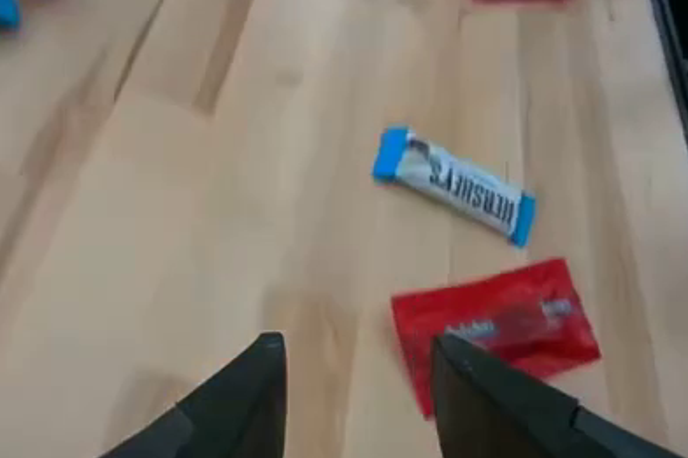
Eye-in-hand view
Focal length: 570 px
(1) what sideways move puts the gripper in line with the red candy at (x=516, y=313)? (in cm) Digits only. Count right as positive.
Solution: +8.8
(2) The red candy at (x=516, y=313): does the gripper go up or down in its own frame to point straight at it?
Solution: down
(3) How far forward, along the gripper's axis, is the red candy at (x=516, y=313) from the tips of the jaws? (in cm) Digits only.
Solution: 14.8
